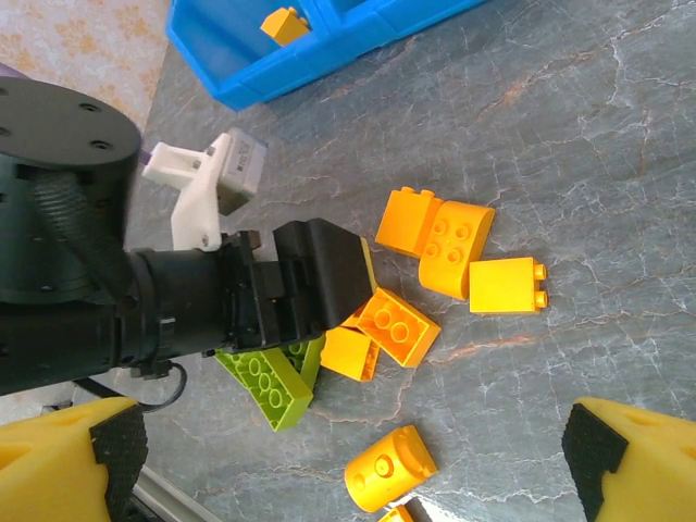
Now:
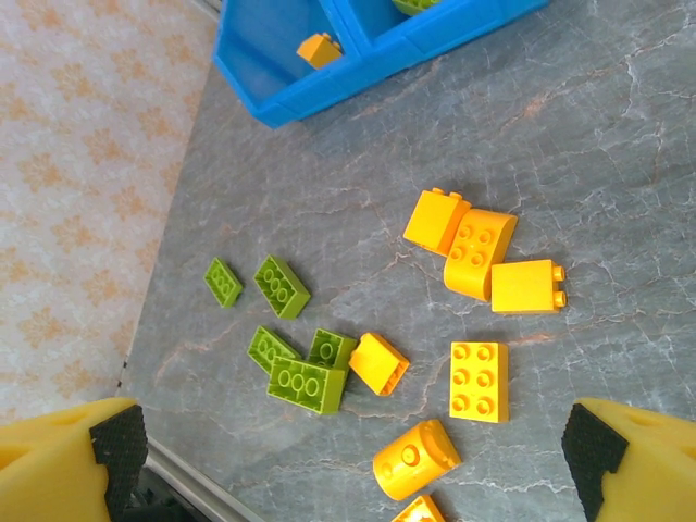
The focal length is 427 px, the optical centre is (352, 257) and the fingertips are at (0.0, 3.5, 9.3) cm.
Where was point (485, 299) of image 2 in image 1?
[463, 298]
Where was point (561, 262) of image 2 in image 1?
[543, 260]
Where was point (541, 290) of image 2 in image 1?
[521, 290]
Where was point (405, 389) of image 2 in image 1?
[378, 393]
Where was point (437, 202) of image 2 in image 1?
[408, 201]
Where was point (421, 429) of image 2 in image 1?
[395, 437]
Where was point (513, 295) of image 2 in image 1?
[492, 294]
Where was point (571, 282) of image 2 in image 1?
[553, 281]
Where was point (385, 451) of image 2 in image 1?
[357, 461]
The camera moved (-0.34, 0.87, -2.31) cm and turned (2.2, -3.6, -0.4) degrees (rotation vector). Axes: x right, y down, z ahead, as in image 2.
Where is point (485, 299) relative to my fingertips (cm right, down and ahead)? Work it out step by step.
In image 1: (463, 298)
Lens distortion: small
Without the rotation = (463, 298) rotated by (-2.2, 3.6, 0.4) degrees = (492, 316)
Parallax in y = 316 − 299 = 17 px
Pixels from centre = 316 − 257 = 59 px
Depth = (focal length × move down − pixels from centre × move ahead) / parallax = (427 × 0.87 − 59 × (-2.31)) / 17 = (371.49 − (-136.29)) / 17 = 507.78 / 17 = 29.9 cm
Right of the camera = (x − centre x) × depth / focal length = (485 − 352) × 29.9 / 427 = 9.3 cm
Down from the camera = (y − centre y) × depth / focal length = (299 − 257) × 29.9 / 427 = 2.9 cm
Offset = (right, down, depth) − fingertips = (9.3, 2.9, 29.9) − (0.0, 3.5, 9.3) = (9.3, -0.6, 20.6) cm
Between the fingers? no
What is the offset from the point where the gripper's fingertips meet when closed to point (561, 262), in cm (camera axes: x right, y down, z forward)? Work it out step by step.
In image 1: (543, 260)
Lens distortion: small
Without the rotation = (543, 260) rotated by (-2.2, 3.6, 0.4) degrees = (576, 278)
Parallax in y = 278 − 262 = 16 px
Pixels from centre = 278 − 257 = 21 px
Depth = (focal length × move down − pixels from centre × move ahead) / parallax = (427 × 0.87 − 21 × (-2.31)) / 16 = (371.49 − (-48.51)) / 16 = 420 / 16 = 26.2 cm
Right of the camera ≈ 13.0 cm
Down from the camera ≈ 0.3 cm
Offset = (right, down, depth) − fingertips = (13.0, 0.3, 26.2) − (0.0, 3.5, 9.3) = (13.0, -3.2, 16.9) cm
Between the fingers? no
